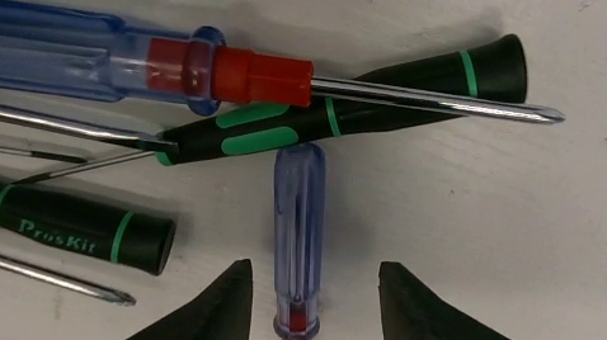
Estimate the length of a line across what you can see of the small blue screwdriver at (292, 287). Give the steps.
Real span ≈ 1.4 cm
Edges: (275, 287), (319, 288)
Span in pixels = √((319 - 275)² + (288 - 287)²) = 44 px
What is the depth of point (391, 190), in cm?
15.3
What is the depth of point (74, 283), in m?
0.167
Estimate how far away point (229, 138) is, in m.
0.132
